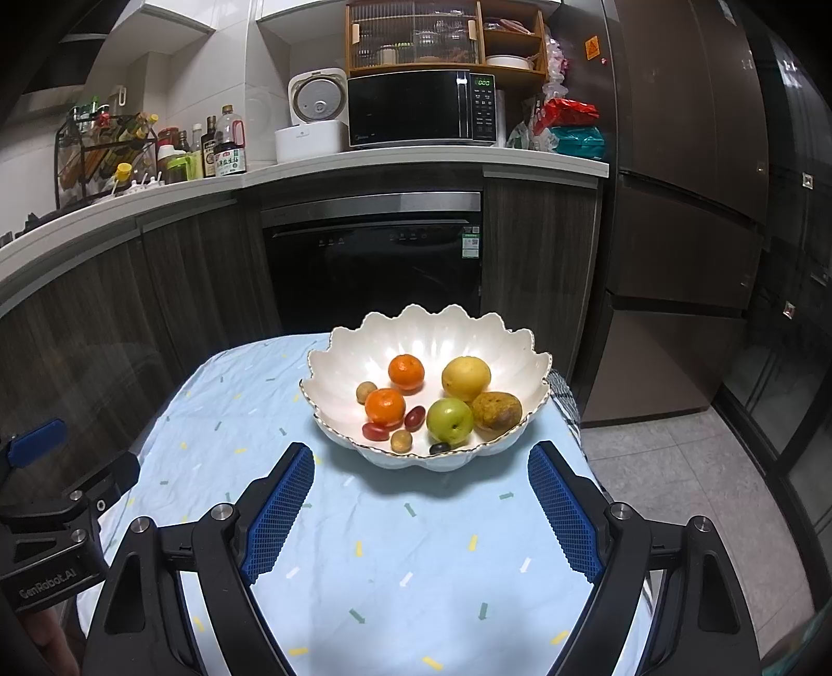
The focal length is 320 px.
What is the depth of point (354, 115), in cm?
74.3
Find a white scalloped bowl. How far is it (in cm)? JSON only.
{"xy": [364, 354], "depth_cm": 44.6}
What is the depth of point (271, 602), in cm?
18.2
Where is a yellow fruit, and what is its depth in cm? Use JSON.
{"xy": [466, 377], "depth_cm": 35.7}
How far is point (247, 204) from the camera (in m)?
0.708
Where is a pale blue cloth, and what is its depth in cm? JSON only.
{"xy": [395, 562], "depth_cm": 22.6}
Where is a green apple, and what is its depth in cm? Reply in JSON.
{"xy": [450, 420], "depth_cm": 31.0}
